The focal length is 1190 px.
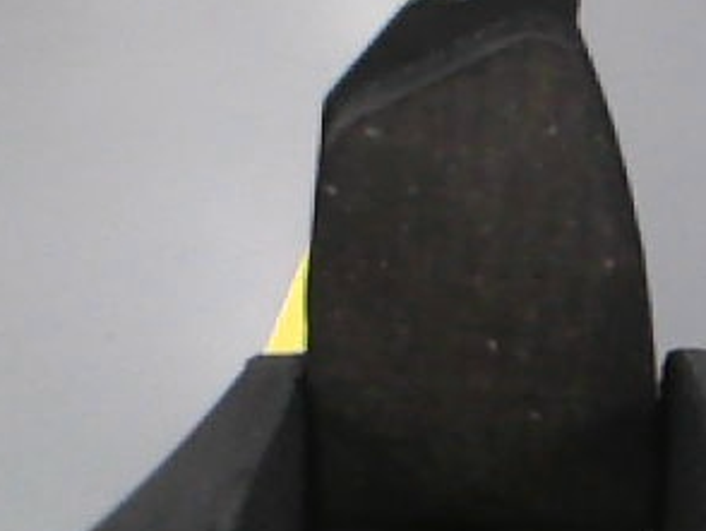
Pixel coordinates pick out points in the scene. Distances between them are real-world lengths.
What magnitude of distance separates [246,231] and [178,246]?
89 millimetres

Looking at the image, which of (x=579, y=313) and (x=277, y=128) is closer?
(x=579, y=313)

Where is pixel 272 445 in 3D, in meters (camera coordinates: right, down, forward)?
(-0.006, 0.014, 0.099)

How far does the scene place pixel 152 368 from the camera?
1.465 meters

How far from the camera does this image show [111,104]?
1851 mm

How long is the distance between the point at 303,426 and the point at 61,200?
1642 millimetres

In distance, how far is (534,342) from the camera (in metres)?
0.143

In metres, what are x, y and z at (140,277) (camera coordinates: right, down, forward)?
(-0.270, 0.013, 1.578)

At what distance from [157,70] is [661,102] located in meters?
0.799

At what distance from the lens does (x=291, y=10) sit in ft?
6.616

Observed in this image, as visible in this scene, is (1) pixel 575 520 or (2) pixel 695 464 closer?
(2) pixel 695 464

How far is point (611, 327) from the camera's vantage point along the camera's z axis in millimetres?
140

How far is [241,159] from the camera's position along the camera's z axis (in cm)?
173.5

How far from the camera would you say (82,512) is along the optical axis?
133.1cm

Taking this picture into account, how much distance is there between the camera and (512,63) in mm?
146

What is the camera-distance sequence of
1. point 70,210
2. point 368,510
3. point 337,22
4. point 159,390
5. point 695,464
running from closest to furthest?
point 695,464 → point 368,510 → point 159,390 → point 70,210 → point 337,22

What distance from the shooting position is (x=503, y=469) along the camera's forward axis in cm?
13.7

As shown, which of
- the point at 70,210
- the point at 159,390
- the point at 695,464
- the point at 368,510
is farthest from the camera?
the point at 70,210

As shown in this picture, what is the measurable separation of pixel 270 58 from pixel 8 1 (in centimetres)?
50.3

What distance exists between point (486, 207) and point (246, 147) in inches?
63.98

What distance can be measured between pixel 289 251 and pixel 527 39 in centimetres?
144.9

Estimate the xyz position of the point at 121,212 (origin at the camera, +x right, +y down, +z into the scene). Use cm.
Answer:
(-31.4, -7.5, 167.3)

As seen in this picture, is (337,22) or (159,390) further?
(337,22)
